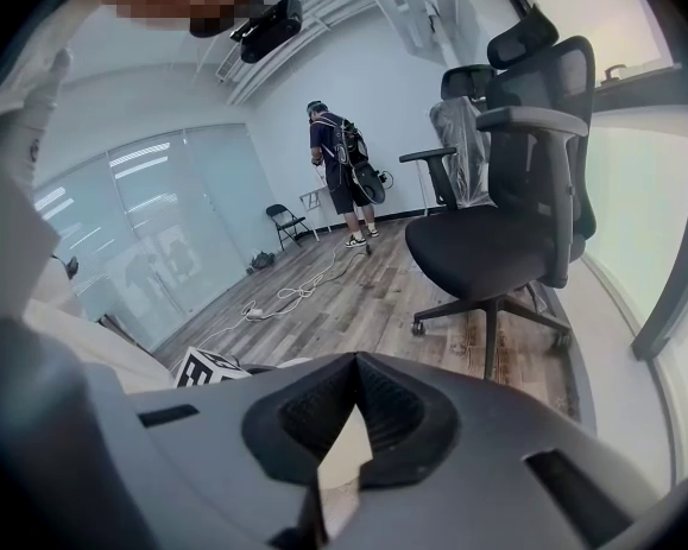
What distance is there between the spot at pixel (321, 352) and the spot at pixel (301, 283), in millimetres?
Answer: 895 mm
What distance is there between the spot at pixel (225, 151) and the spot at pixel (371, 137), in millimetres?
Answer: 2215 mm
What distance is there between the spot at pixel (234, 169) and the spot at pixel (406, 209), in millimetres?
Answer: 2701 mm
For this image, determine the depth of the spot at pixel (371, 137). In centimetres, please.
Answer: 186.8 cm
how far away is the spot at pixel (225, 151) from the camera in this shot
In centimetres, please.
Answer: 213.5 cm
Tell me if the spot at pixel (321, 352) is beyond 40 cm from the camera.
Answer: yep
